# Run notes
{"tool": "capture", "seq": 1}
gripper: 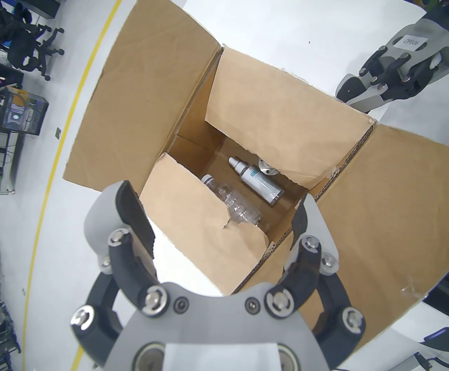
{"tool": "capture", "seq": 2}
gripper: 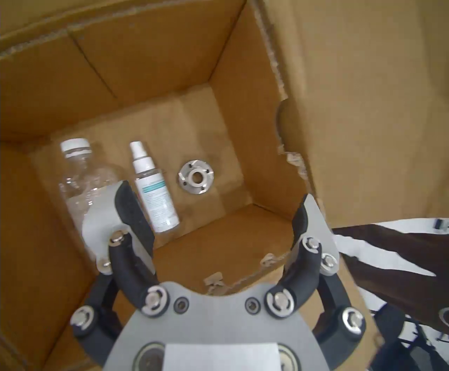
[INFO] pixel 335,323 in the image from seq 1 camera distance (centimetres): 6.1
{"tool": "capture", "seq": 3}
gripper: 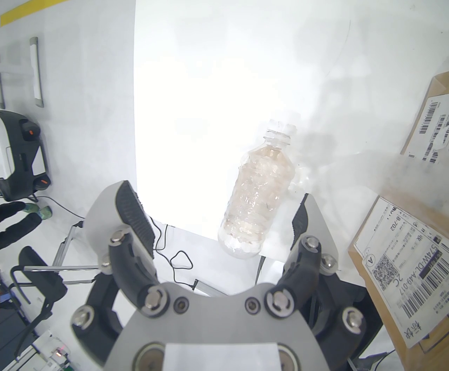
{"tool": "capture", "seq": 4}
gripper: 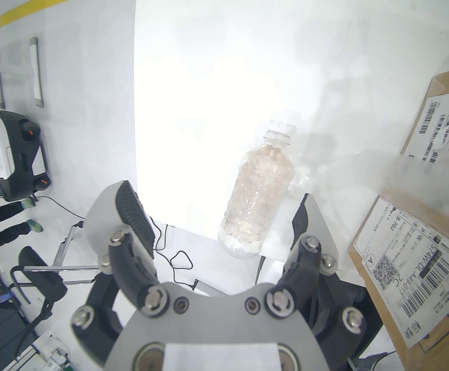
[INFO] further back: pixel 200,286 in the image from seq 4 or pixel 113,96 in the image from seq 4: pixel 200,286 in the image from seq 4
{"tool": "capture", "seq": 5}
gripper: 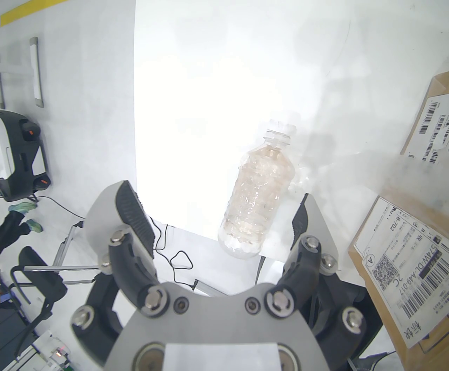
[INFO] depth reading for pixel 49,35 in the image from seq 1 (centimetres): 195.7
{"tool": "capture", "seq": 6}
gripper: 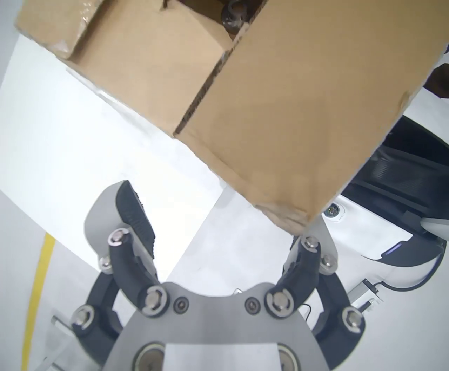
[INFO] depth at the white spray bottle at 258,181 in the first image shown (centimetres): 35.1
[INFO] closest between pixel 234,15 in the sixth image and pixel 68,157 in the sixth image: pixel 234,15 in the sixth image
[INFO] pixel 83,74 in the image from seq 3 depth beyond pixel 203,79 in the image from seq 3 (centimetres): 76.7
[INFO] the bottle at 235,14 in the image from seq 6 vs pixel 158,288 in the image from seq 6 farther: bottle at 235,14 in the image from seq 6
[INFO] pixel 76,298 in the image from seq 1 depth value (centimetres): 175.0
